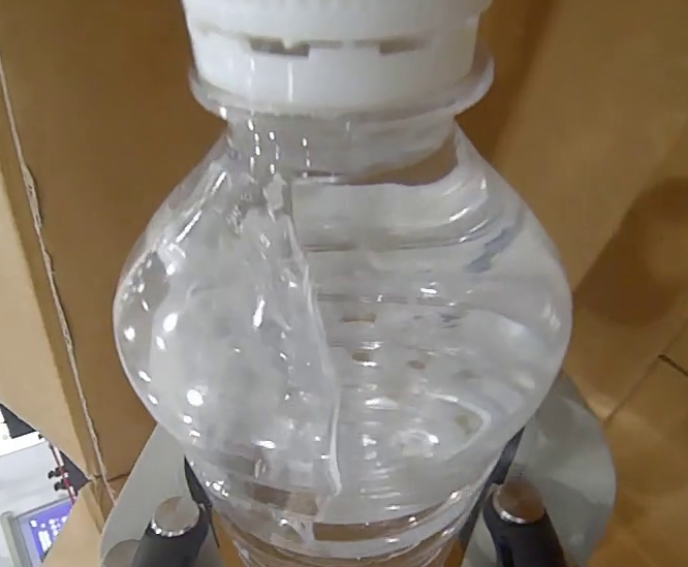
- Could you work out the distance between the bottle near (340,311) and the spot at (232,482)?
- 3.5 centimetres
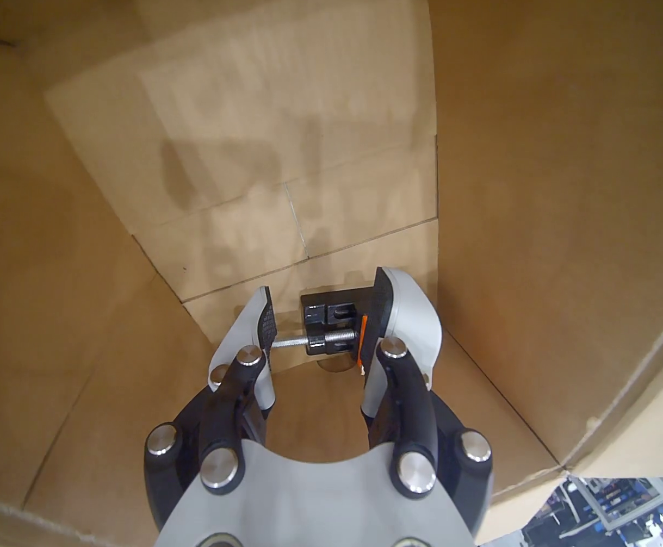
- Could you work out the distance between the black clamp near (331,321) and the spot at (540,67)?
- 20.1 centimetres
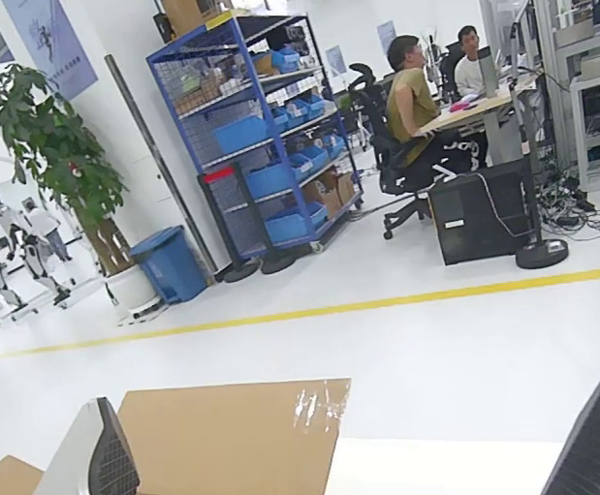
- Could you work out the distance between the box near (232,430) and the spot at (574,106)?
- 322.7 centimetres
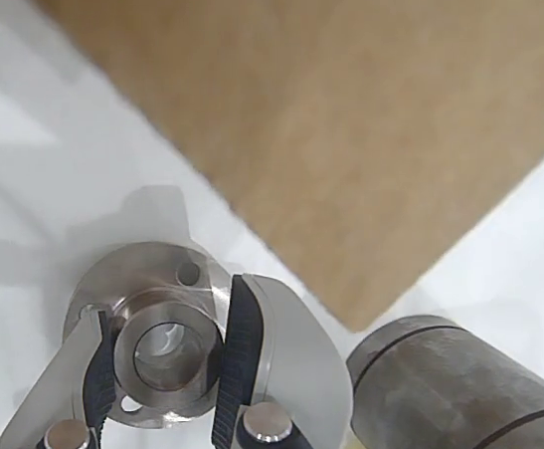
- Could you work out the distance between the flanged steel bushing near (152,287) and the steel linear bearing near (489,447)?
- 8.7 centimetres
